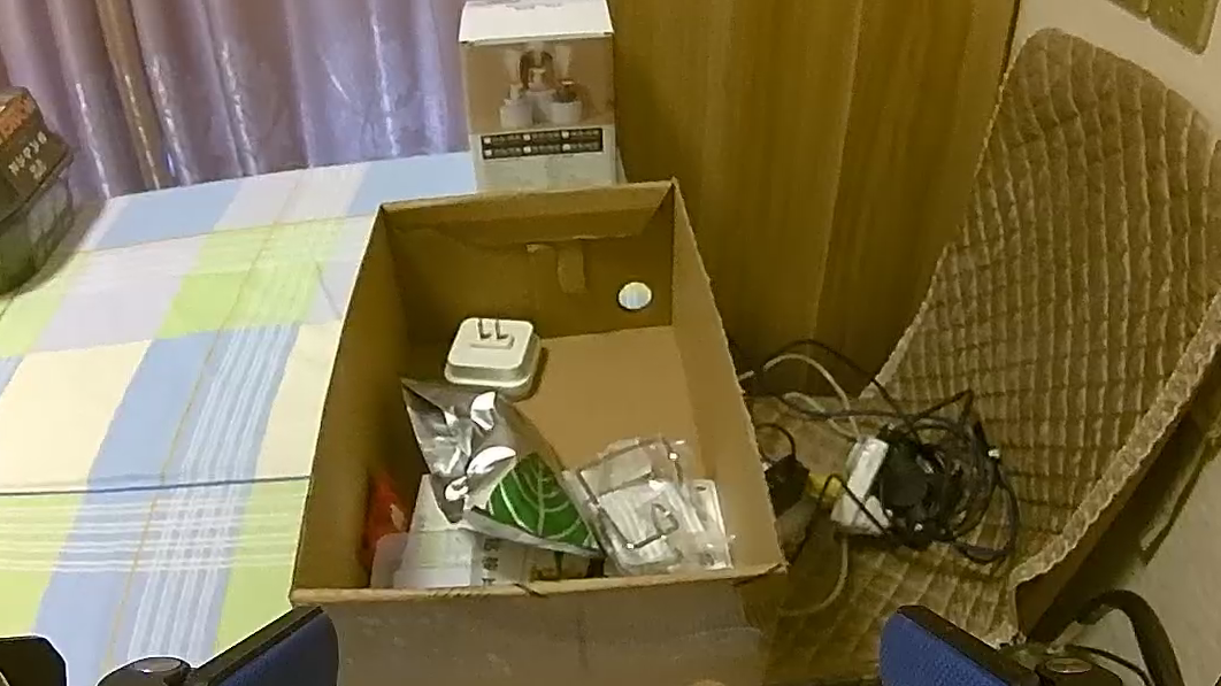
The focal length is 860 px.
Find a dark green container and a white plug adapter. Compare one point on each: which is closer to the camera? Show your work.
Dark green container: pixel (1, 193), depth ≈ 69.5 cm
White plug adapter: pixel (492, 354), depth ≈ 61.9 cm
Comparison: 61.9 < 69.5
Closer: white plug adapter
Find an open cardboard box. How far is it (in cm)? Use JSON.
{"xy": [536, 664], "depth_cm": 38.6}
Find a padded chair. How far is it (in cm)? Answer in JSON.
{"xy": [1099, 325], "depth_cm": 69.8}
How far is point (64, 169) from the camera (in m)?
0.803
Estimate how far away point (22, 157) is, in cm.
72.3
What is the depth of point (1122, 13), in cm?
66.8
